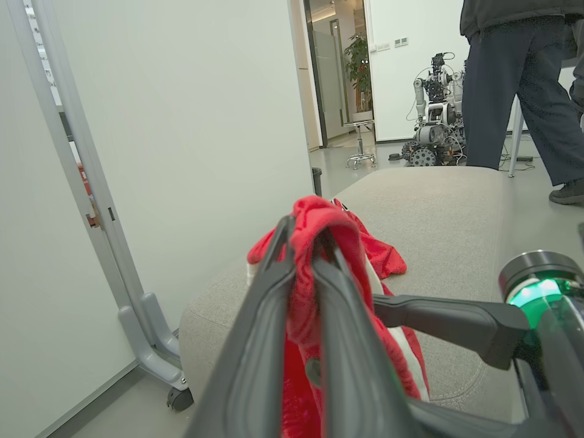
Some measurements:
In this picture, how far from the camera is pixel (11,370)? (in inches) 23.4 in.
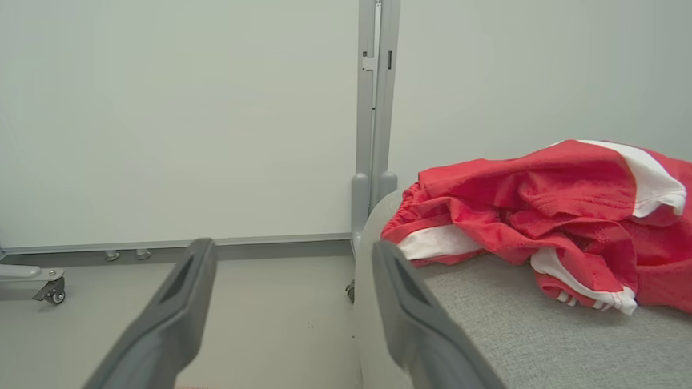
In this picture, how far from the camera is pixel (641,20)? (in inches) 34.4 in.
